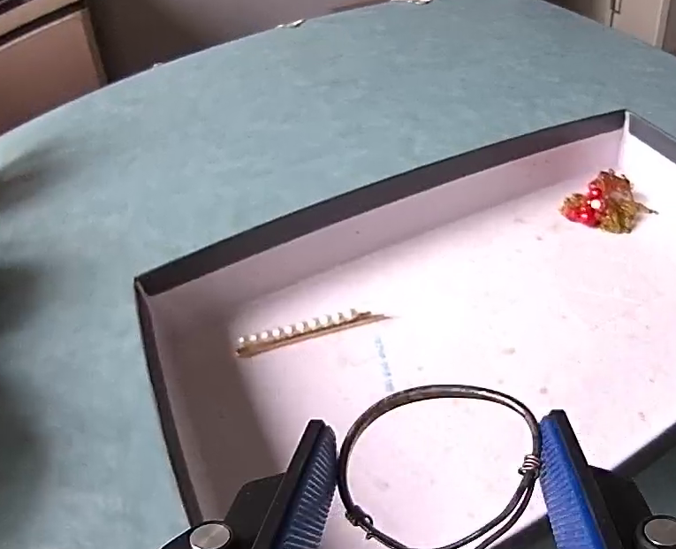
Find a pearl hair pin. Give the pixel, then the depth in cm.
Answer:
(312, 330), 24.4 cm

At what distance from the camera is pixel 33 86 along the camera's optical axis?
0.918m

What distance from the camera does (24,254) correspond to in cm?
33.6

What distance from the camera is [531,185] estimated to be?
0.970 feet

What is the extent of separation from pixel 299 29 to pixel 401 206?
395 mm

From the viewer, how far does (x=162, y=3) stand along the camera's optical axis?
1.242 meters

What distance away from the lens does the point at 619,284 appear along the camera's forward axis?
9.43 inches

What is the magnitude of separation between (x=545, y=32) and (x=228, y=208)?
15.48 inches

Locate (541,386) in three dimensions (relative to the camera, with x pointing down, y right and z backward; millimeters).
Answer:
(46, 82, -206)

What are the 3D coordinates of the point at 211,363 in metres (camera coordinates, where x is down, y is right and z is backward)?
(0.040, -0.058, -0.242)

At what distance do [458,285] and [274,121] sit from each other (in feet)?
0.737

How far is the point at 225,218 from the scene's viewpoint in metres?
0.325

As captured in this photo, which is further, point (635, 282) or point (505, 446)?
point (635, 282)

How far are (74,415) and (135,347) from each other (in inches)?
1.85

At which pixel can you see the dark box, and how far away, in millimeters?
[157, 368], 207 millimeters

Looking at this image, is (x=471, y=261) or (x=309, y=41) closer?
(x=471, y=261)

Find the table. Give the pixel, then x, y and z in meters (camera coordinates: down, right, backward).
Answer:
(307, 129), at (-0.106, -0.024, -0.391)

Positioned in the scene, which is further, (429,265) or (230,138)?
(230,138)

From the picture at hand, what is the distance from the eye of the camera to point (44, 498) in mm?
203

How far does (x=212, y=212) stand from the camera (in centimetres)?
33.2

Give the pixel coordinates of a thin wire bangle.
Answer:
(440, 478)
